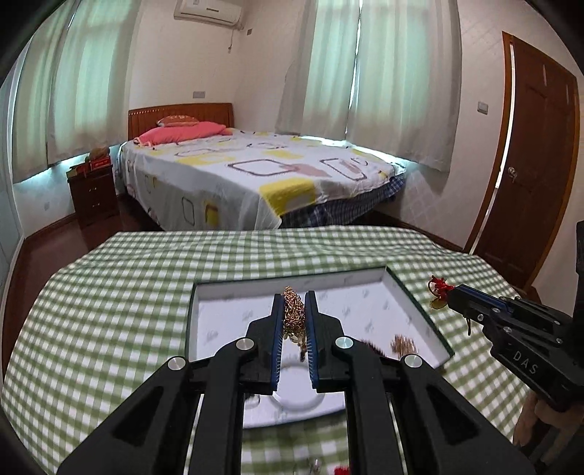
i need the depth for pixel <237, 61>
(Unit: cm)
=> 213.1 cm
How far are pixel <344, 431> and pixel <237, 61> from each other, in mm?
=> 3355 mm
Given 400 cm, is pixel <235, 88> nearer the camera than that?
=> yes
